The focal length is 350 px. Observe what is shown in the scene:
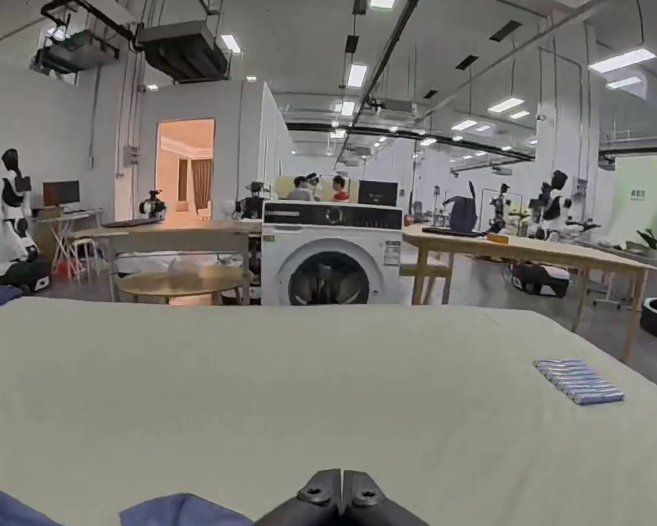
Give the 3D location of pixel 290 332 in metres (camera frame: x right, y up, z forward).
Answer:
(-0.084, -0.150, 0.753)

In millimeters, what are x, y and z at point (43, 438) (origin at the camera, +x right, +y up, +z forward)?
(-386, -213, 327)

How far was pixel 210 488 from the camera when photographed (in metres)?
0.303

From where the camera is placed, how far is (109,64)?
4689 mm

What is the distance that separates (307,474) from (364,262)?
116.7cm

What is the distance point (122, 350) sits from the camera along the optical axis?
609mm

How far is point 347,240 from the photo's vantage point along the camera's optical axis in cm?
144.0

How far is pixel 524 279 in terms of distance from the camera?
374.0 cm

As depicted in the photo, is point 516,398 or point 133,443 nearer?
point 133,443

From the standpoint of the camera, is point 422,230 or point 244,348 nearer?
point 244,348

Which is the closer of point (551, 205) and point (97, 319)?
point (97, 319)

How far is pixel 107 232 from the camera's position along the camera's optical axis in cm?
153.6

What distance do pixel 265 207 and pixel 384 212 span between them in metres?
0.485

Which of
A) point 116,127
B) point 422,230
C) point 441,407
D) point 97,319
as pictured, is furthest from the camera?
point 116,127

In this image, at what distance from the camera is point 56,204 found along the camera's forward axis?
413.1 centimetres

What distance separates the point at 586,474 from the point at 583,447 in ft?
0.207

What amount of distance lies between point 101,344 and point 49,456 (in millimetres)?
361

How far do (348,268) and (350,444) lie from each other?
3.698ft

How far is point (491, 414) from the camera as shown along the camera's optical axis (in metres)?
0.451

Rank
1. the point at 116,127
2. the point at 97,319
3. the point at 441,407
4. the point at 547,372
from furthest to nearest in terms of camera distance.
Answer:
1. the point at 116,127
2. the point at 97,319
3. the point at 547,372
4. the point at 441,407

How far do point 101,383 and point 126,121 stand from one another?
6.185 metres

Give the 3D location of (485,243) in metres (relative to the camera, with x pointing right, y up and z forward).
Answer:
(0.702, 0.106, 1.492)

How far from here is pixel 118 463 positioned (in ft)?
1.039
